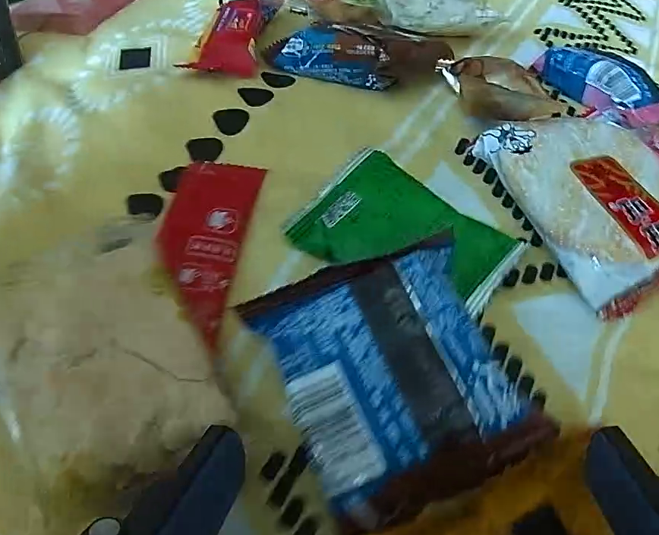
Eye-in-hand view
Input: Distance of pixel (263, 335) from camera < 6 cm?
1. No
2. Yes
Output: 1
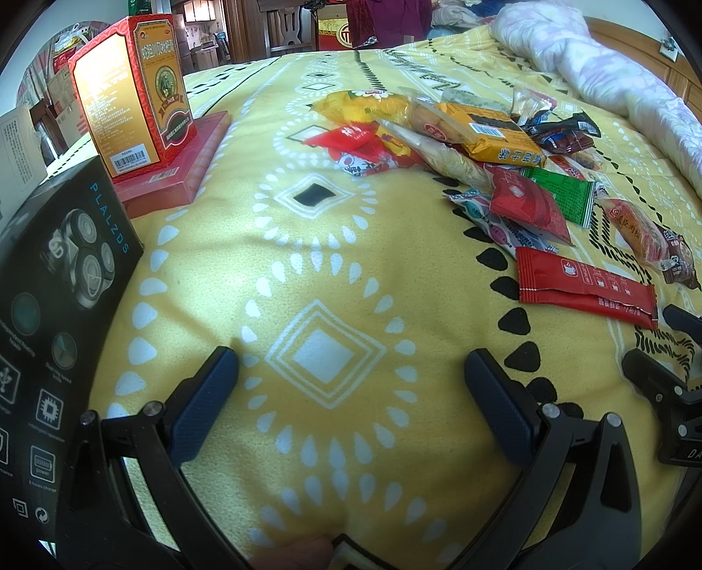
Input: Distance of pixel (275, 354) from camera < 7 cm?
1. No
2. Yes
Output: 1
